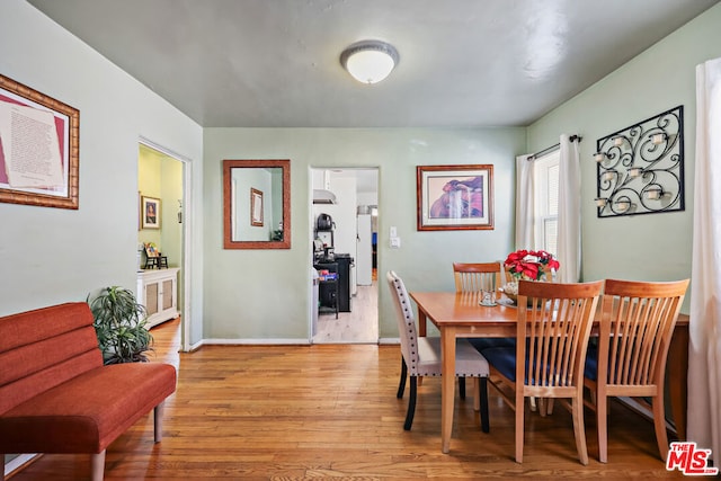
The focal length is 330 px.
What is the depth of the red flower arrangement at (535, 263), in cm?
223.6
